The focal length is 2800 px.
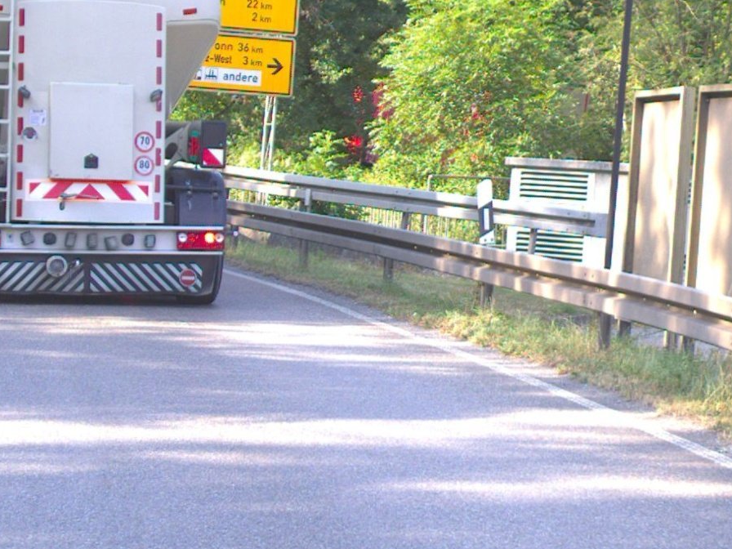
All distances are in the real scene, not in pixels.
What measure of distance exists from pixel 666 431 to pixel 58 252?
10256 mm

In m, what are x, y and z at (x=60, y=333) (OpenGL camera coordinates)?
(-2.29, -0.44, -21.05)

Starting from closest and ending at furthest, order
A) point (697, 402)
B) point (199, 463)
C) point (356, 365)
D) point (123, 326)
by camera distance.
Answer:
point (199, 463) < point (697, 402) < point (356, 365) < point (123, 326)

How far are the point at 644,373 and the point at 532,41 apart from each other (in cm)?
2684

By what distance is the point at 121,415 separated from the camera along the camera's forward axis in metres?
15.2

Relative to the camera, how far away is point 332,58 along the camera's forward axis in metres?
57.4

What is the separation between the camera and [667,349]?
20758 millimetres

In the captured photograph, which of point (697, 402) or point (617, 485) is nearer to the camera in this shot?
point (617, 485)

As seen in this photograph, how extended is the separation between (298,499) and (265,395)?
15.5ft

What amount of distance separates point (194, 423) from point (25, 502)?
318cm

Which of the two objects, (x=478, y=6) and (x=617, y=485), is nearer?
(x=617, y=485)

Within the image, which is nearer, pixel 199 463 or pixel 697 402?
pixel 199 463

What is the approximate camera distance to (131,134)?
2443 cm

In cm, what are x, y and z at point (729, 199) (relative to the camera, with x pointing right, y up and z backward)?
(279, 57, -2144)

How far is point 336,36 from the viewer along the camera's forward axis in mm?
55962

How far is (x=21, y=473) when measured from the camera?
1248 cm

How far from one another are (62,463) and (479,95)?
32.6 metres

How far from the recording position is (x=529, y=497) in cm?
1204

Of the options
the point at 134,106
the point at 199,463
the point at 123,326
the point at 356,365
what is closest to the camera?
the point at 199,463

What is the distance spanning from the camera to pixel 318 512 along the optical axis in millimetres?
11355

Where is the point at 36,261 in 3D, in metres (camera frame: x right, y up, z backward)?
(-2.87, 0.11, -24.39)

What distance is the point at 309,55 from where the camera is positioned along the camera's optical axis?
4794 centimetres

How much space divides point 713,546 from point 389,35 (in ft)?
143
